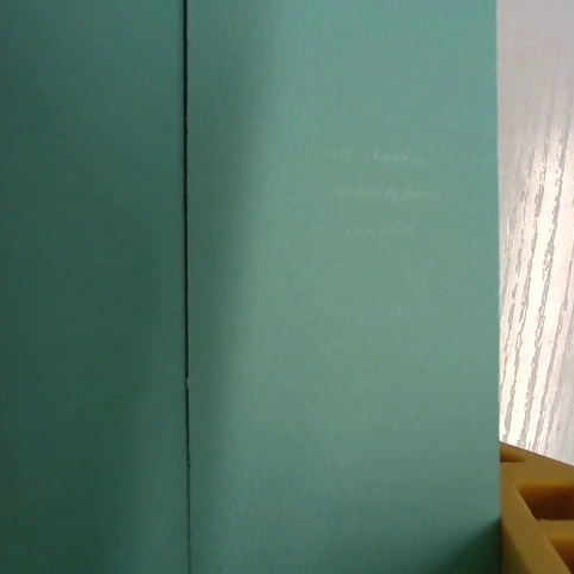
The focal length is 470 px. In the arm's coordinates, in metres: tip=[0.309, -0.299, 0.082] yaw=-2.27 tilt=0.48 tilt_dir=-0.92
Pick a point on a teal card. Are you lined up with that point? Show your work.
Teal card: at (341, 170)
Going straight down, the gripper lands at: (348, 460)
Gap right in the image ≈ -0.004 m
Gap up in the image ≈ 0.049 m
Image right, in the arm's axes = (cos(yaw), sin(yaw)) = (cos(-2.27), sin(-2.27)) = (-0.644, -0.765)
Image up, in the arm's axes = (-sin(yaw), cos(yaw)) = (0.765, -0.644)
Move = gap right × image right + gap up × image up = -0.004 × (-0.644, -0.765) + 0.049 × (0.765, -0.644) = (0.040, -0.028) m
Goal = tip + move = (0.309, -0.299) + (0.040, -0.028) = (0.349, -0.327) m
Distance to move = √(0.040² + (-0.028)²) = 0.049 m
Lined up (within 0.02 m)? 0.049 ≥ 0.02, so no
